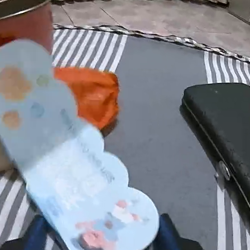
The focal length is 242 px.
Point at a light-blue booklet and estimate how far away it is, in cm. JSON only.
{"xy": [68, 165], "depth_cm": 13.7}
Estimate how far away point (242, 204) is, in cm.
13.1
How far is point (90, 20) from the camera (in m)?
1.576
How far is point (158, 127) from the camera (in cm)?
17.1
